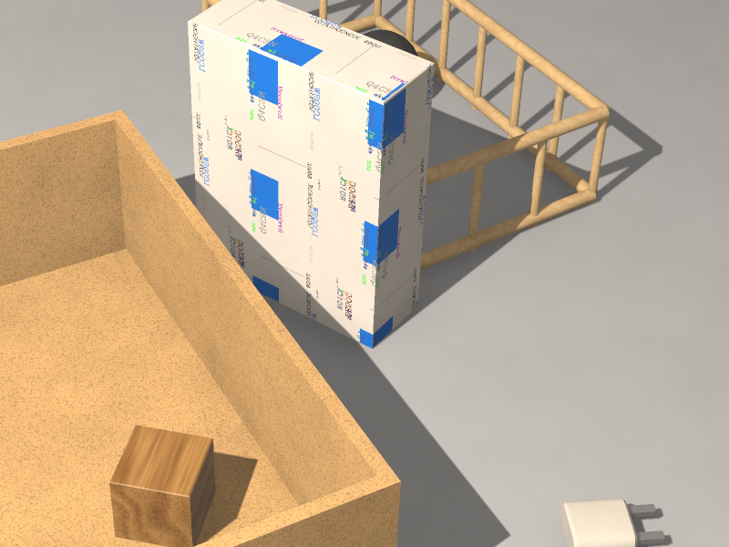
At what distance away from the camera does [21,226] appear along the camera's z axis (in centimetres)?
112.2

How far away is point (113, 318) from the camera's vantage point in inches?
44.15

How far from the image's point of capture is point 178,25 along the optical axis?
143.8cm

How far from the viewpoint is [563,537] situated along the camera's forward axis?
0.982 metres

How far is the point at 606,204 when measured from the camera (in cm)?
124.9

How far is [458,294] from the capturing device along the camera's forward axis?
1.159 m

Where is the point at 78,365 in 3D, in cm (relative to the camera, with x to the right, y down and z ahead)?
(-19.7, 6.3, 108.4)

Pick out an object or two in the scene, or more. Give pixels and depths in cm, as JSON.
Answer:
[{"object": "plug", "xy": [606, 523], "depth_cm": 96.9}]

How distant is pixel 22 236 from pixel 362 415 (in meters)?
0.282

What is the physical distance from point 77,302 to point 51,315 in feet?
0.073

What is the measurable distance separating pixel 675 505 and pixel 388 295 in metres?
0.243

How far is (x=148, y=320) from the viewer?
1.121 metres

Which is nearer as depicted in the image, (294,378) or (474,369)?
(294,378)

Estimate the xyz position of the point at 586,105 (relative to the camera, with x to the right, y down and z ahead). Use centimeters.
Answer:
(17.0, -12.9, 120.4)

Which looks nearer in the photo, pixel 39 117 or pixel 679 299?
pixel 679 299

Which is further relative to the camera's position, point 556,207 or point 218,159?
point 556,207

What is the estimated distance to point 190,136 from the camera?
4.275 ft

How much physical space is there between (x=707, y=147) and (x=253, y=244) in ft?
1.381
